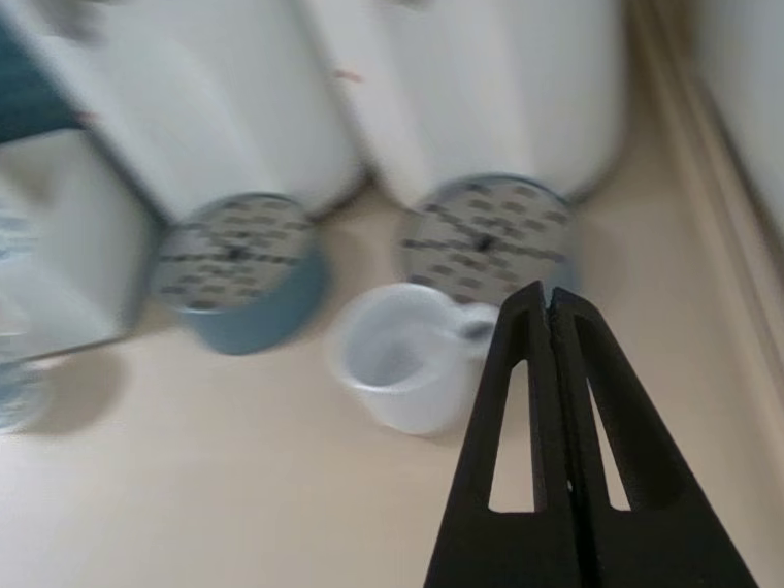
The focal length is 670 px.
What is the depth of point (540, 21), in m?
0.397
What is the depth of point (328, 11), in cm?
41.5
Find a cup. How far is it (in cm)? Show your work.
Position in the image: (400, 366)
Edge pixels: (384, 424), (425, 286)
Span in the image = sqrt((425 - 384)^2 + (424 - 286)^2) = 144 px
True span ≈ 8.9 cm
Depth = focal length * true span / span in the image = 670 * 8.9 / 144 = 41.4 cm
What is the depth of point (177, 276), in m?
0.505
